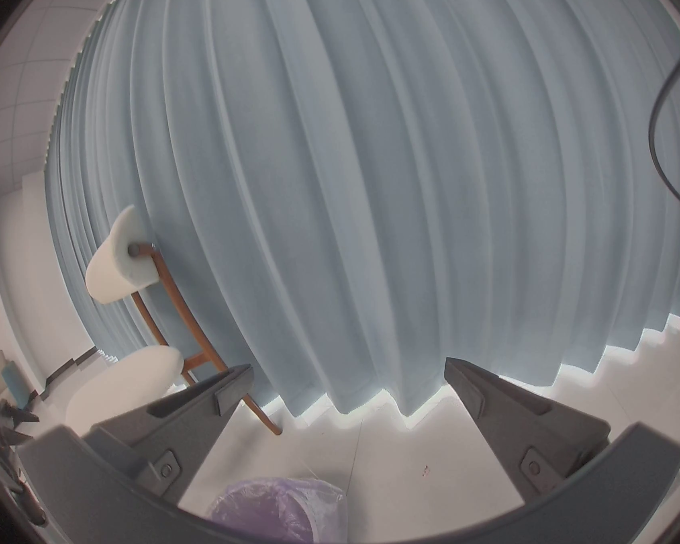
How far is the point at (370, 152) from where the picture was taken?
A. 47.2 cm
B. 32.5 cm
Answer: B
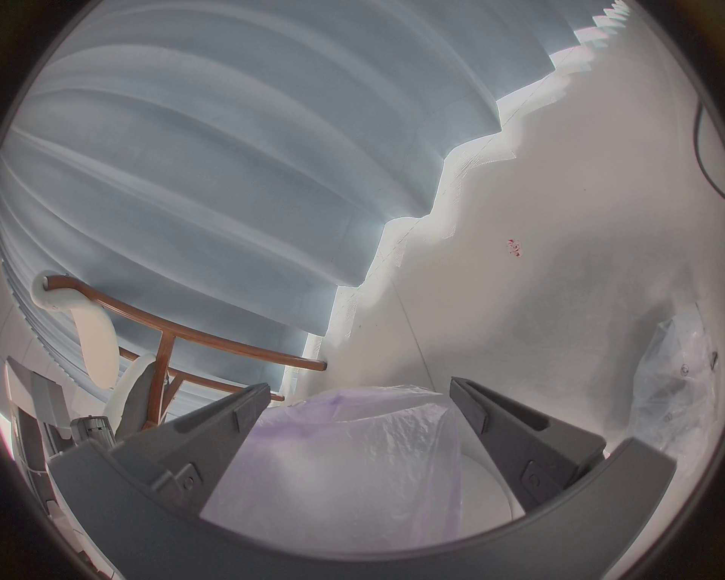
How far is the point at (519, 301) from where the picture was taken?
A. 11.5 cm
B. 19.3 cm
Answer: B
